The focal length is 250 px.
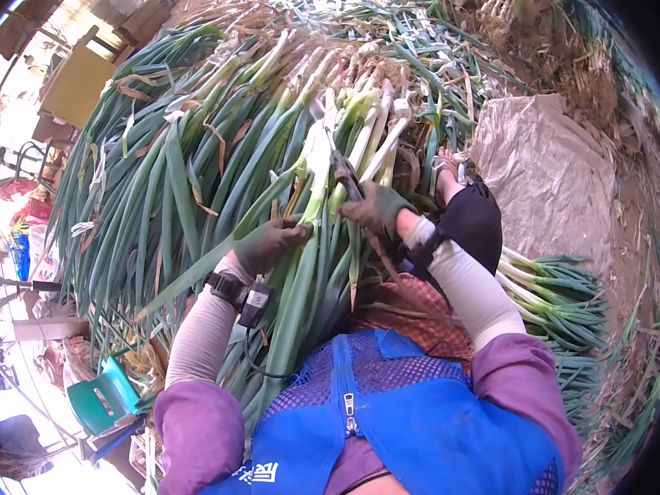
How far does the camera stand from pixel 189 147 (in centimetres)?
46.6

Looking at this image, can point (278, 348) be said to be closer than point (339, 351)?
Yes

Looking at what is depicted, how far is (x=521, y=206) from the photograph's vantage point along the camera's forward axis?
2.647ft

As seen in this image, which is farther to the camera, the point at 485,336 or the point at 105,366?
the point at 105,366

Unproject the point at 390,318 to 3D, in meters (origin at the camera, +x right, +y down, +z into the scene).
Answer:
(0.125, 0.143, 0.491)

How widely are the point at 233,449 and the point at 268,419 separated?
5.5cm

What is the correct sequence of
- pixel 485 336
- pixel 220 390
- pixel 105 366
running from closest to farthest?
pixel 220 390, pixel 485 336, pixel 105 366

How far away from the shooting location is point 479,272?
335mm

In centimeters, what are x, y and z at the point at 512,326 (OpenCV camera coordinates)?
(25.5, 10.6, 27.1)

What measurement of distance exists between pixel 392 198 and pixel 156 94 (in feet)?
2.06

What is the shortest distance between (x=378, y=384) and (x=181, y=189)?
462mm

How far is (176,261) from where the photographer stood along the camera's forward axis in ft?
1.56

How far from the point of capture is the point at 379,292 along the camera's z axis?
53.2 centimetres

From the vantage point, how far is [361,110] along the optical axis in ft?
1.76

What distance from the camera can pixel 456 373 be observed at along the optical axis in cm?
25.3

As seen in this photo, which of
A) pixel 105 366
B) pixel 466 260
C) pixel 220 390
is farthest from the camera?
pixel 105 366

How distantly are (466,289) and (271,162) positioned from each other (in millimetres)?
457

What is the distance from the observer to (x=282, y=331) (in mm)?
340

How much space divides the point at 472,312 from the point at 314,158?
1.347ft

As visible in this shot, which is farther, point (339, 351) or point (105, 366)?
point (105, 366)

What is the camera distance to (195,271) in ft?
1.41

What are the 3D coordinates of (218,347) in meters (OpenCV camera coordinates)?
(-0.159, 0.145, 0.320)

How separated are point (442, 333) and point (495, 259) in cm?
18.4
